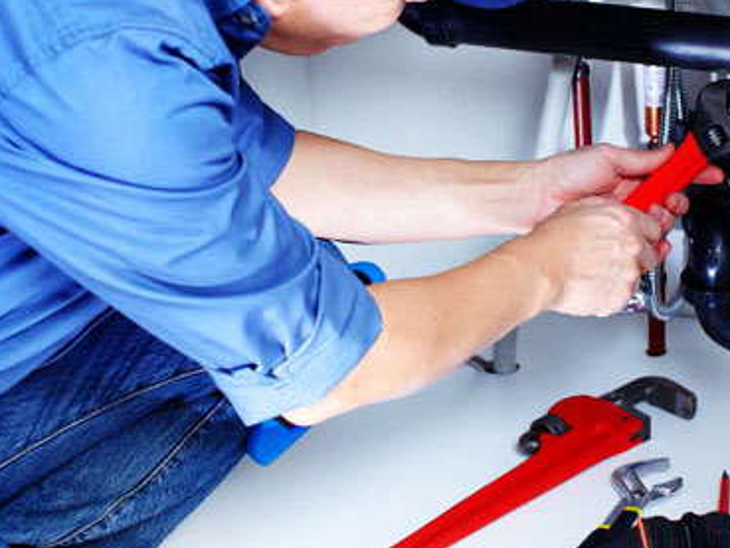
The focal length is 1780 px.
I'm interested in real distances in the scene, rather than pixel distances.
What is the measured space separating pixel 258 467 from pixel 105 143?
0.75 metres

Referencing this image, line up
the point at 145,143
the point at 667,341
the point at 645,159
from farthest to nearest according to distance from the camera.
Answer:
the point at 667,341 → the point at 645,159 → the point at 145,143

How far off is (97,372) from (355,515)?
0.88ft

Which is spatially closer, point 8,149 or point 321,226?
point 8,149

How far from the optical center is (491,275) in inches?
48.6

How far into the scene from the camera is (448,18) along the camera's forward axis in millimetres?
1496

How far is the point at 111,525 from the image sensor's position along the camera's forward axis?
4.92 feet

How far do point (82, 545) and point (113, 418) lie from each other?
0.11 meters

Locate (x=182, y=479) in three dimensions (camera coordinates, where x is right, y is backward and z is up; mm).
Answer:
(-158, -1545, -178)

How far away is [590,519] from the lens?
155 centimetres

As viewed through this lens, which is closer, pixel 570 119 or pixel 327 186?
pixel 327 186

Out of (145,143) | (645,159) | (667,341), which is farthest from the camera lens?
(667,341)

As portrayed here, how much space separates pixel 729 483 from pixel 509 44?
430 millimetres

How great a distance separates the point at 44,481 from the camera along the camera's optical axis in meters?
1.46

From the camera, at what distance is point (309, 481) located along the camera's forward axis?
64.6 inches

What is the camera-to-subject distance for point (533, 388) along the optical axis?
5.80ft

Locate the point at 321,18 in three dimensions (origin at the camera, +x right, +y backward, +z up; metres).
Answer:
(-0.03, -1.11, 0.16)

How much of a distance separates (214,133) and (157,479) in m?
0.58

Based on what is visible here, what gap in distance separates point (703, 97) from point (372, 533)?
0.48 meters

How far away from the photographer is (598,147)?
1.47 meters

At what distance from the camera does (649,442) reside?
1649 millimetres

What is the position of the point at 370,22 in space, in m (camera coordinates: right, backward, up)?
(0.00, -1.11, 0.16)

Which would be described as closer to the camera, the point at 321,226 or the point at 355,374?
the point at 355,374
